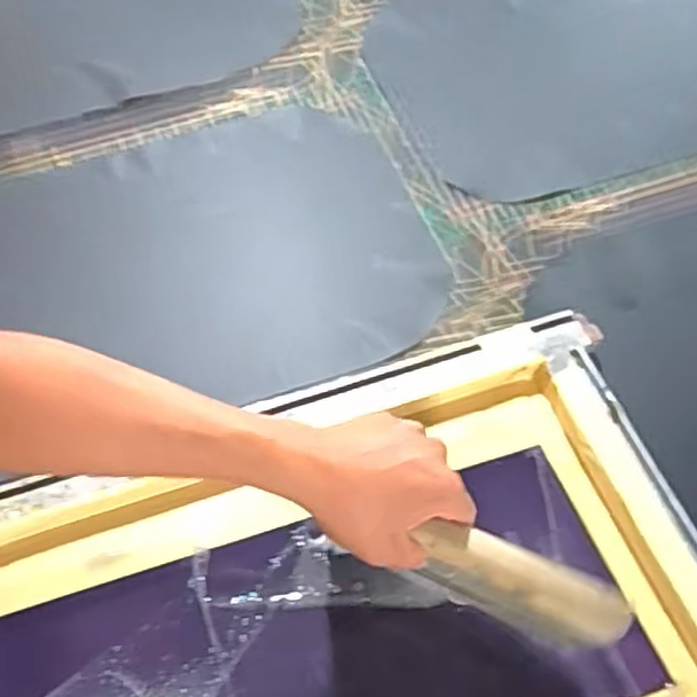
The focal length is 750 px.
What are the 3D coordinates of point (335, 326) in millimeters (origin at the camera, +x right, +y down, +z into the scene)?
(-17, -16, 727)

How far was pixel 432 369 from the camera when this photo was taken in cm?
66.6

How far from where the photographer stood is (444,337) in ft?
2.344

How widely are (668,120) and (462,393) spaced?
42.4 centimetres

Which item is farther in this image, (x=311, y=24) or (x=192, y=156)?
(x=311, y=24)

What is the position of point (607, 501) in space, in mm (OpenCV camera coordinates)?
(202, 128, 622)

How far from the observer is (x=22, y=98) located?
0.822 m

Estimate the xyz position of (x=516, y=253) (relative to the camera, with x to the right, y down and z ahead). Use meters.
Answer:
(0.155, -0.083, 0.779)

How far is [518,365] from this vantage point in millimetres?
679

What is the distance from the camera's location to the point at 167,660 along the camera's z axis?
0.527 m

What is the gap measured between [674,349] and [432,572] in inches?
13.67

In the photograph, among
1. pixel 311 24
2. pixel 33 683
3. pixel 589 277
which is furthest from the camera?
pixel 311 24

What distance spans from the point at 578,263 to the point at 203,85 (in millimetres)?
446

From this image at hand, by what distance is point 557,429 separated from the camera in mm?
659

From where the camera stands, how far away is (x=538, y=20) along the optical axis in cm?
95.8

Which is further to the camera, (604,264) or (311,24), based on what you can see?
(311,24)

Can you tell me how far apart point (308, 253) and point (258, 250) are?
0.165 ft

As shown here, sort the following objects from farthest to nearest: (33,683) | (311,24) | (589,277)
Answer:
(311,24), (589,277), (33,683)

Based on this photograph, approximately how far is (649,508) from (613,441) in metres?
0.061

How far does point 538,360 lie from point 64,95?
57.6 cm

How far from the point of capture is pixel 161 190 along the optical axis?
2.569 ft

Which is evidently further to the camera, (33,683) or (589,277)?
(589,277)

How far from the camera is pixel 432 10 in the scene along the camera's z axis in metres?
0.963
